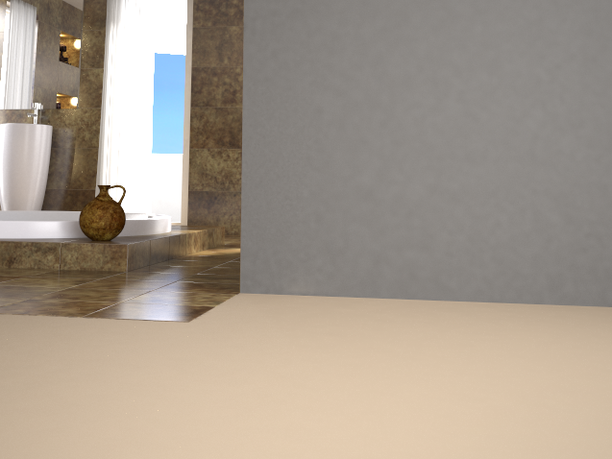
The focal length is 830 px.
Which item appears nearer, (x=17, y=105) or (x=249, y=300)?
(x=249, y=300)

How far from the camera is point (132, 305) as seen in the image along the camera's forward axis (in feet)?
9.48

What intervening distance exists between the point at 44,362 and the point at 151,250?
2.38 meters

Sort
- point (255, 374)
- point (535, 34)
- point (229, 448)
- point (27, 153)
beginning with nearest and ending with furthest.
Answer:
point (229, 448) < point (255, 374) < point (535, 34) < point (27, 153)

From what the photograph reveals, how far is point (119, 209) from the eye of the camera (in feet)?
13.7

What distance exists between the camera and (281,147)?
10.7 ft

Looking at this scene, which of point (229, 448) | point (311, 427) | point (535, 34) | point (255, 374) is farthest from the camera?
point (535, 34)

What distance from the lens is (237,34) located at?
711 cm

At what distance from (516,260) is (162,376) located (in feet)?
5.51

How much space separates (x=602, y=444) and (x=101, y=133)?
6.31 m

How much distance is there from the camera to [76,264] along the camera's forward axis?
4030 mm

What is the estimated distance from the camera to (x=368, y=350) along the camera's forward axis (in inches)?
87.1

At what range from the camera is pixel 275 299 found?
10.3 ft

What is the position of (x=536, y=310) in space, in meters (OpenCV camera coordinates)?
(0.77, 0.25, 3.00)

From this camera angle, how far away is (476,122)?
10.3 ft

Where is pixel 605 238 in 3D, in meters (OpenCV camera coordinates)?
(1.05, 0.02, 3.12)

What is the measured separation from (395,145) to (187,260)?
1.81 m

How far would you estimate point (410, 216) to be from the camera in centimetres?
320

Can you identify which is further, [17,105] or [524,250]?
[17,105]

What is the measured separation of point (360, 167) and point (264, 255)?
49 centimetres

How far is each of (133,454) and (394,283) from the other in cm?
196

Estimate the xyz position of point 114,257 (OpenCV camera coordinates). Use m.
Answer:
(-0.89, 0.13, 4.00)

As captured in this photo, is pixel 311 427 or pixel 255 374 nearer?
pixel 311 427
